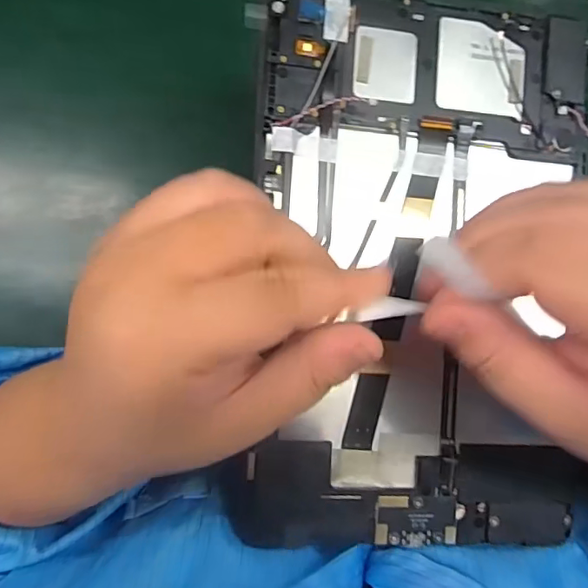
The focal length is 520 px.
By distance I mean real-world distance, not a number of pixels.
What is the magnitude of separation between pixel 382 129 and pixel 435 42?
4.7 cm

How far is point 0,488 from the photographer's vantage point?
199 mm

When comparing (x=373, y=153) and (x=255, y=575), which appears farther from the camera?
(x=373, y=153)

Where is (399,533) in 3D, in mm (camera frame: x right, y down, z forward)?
(45, 102, 216)

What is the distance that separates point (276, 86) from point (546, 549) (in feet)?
0.764

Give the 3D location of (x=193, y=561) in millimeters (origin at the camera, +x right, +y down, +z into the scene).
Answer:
(-40, 108, 208)

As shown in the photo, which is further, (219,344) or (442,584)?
(442,584)

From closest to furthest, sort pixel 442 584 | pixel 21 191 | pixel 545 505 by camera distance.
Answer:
1. pixel 442 584
2. pixel 545 505
3. pixel 21 191

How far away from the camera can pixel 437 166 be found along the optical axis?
0.231 metres

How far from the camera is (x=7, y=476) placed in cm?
19.7

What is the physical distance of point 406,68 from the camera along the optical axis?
23.3cm

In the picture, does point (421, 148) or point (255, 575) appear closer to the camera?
point (255, 575)

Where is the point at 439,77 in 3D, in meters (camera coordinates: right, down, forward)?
(0.065, -0.096, 0.233)

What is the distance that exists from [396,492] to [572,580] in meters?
0.083

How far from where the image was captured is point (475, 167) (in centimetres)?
23.2

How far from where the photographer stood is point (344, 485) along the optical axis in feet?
0.711

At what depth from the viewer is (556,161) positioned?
23.4 cm

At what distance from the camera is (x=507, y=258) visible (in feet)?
0.432

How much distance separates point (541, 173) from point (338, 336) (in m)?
0.144

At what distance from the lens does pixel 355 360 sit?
0.506ft

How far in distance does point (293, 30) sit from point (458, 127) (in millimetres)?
81

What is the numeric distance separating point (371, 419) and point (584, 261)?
12.0cm

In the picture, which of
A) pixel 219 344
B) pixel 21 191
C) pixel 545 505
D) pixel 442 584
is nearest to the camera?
pixel 219 344
